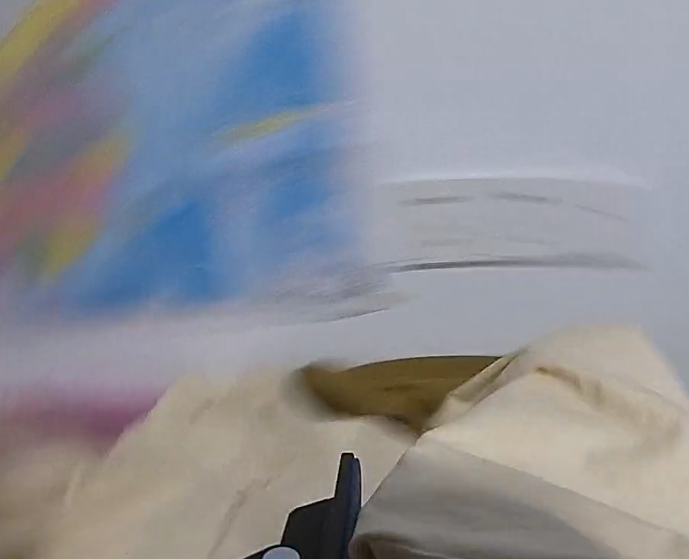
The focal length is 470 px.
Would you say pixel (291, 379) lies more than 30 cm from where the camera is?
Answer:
Yep.
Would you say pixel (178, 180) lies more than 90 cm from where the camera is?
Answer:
Nope.
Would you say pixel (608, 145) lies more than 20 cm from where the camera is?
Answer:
Yep.
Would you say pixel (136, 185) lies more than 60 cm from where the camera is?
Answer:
Nope.
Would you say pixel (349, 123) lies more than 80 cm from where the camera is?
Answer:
Nope.
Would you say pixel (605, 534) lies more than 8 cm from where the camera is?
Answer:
Nope.
